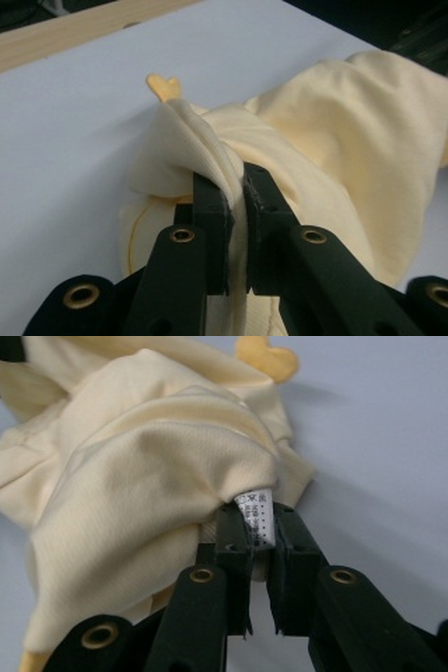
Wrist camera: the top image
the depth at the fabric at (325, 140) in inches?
roughly 7.8 inches
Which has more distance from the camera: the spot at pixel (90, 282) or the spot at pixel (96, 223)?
the spot at pixel (96, 223)
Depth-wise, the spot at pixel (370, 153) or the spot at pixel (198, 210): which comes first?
the spot at pixel (198, 210)
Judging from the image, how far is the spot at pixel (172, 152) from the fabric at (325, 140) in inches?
roughly 4.5 inches
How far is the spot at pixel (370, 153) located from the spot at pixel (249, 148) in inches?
roughly 3.2 inches
